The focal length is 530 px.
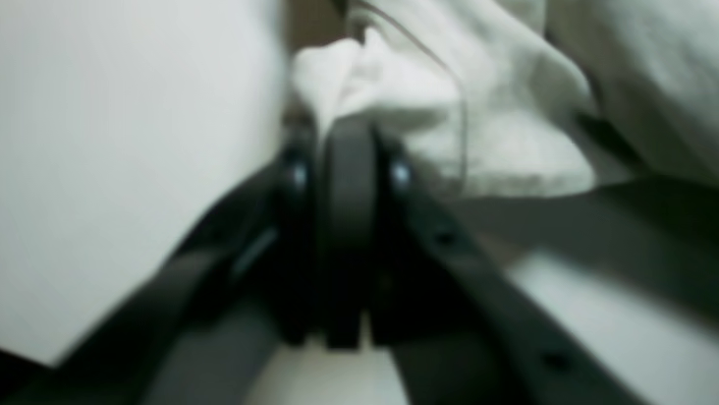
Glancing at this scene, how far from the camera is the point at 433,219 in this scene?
0.093 meters

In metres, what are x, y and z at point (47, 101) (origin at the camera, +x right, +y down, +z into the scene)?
(-0.127, -0.041, 0.209)

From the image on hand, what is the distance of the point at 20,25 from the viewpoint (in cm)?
21.5

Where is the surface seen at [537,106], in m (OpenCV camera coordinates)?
(0.056, -0.030, 0.172)

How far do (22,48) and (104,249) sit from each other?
3.67 inches

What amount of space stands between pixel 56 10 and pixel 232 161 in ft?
0.333

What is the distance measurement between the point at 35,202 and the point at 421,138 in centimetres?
15.5

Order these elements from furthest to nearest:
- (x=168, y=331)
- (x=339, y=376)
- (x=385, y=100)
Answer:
(x=339, y=376) > (x=385, y=100) > (x=168, y=331)

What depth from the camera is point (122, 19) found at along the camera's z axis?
217mm

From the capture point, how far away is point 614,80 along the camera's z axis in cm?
17.3

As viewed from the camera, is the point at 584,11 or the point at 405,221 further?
the point at 584,11

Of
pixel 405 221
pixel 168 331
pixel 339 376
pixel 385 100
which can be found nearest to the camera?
pixel 168 331

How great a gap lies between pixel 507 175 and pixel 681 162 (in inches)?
2.63

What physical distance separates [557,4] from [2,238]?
0.716 feet

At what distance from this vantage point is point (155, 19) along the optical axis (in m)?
0.218

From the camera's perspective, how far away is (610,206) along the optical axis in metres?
0.213

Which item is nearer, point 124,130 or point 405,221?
point 405,221

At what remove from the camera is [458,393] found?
0.252 ft

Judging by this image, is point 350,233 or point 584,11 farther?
point 584,11

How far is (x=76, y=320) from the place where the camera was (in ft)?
0.640

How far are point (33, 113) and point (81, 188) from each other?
0.038 metres

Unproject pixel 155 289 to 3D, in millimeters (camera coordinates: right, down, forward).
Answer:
(-28, 12, 73)

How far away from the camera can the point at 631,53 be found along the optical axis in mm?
165
